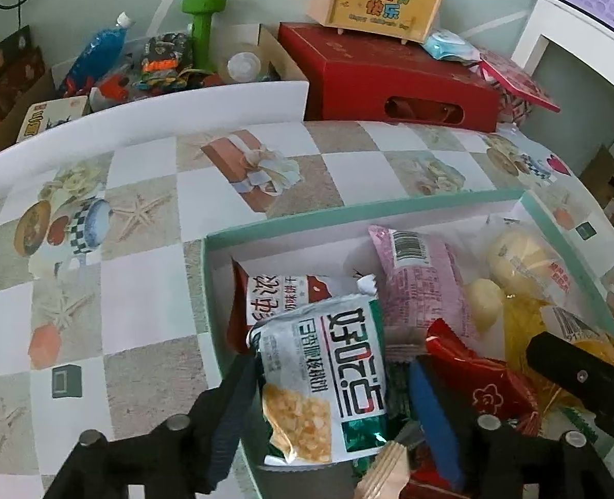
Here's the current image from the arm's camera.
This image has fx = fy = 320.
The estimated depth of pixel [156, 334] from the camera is 16.5 centimetres.
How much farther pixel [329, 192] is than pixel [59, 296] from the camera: 8.0 centimetres.
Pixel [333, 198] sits 24.4 centimetres from the camera.
